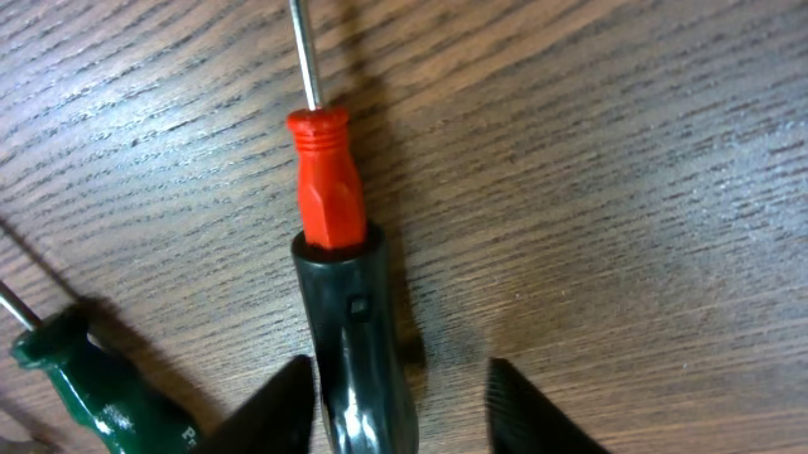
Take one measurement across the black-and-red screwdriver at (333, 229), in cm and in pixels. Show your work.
True span ≈ 1.4 cm
Endpoints: (295, 237), (371, 223)
Span in the image = √((371 − 295)² + (237 − 223)²) = 77 px
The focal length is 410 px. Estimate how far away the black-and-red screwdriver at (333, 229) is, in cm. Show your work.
Depth = focal length × true span ÷ span in the image = 410 × 1.4 ÷ 77 = 7.5 cm
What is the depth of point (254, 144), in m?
0.081
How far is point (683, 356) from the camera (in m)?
0.095
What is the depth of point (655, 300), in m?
0.089
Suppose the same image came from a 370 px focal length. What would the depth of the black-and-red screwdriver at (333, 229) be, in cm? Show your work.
Depth = focal length × true span ÷ span in the image = 370 × 1.4 ÷ 77 = 6.7 cm
